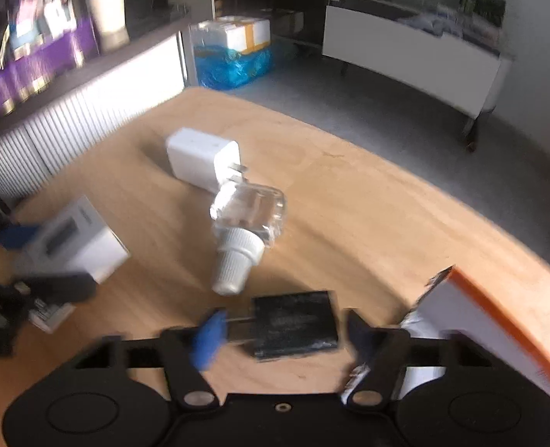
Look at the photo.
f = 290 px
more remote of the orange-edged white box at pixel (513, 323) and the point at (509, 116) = point at (509, 116)
